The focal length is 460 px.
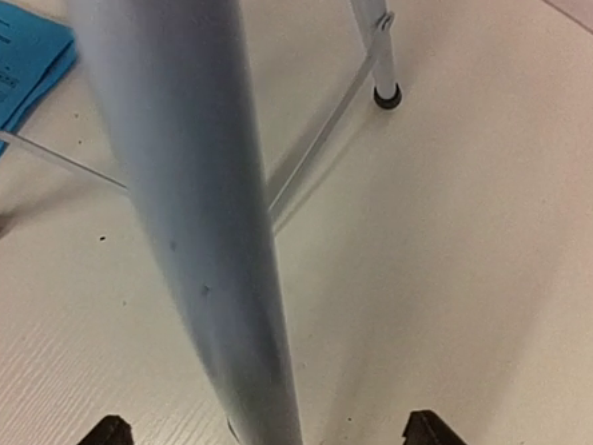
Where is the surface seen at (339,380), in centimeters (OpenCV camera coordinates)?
(2.6, 9.2, 25.7)

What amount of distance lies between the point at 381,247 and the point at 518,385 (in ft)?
0.427

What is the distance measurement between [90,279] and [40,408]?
3.43 inches

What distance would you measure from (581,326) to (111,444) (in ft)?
1.023

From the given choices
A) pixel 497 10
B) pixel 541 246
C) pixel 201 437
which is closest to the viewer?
pixel 201 437

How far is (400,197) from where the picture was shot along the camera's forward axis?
29.9 cm

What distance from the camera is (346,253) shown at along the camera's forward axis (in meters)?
0.283

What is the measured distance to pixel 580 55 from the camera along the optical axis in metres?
0.368

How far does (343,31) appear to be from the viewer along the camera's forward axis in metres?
0.345

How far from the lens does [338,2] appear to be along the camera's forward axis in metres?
0.355

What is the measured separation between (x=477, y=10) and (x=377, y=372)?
0.326 metres

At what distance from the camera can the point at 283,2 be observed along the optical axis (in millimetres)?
351

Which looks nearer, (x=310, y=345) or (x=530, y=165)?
(x=310, y=345)

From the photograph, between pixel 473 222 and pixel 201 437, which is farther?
pixel 473 222

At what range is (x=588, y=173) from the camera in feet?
1.057

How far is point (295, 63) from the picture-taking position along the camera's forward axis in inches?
12.94

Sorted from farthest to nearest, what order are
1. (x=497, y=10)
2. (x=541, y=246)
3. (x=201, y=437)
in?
1. (x=497, y=10)
2. (x=541, y=246)
3. (x=201, y=437)

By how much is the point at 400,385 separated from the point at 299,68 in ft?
0.752

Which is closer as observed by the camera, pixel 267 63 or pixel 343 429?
pixel 343 429

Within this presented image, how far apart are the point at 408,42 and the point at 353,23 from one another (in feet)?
0.155

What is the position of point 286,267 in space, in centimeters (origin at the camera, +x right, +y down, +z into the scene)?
(-0.6, 2.7, 27.7)

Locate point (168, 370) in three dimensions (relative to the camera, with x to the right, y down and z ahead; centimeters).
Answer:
(-7.3, 8.6, 25.0)

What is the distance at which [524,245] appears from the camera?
0.296 meters
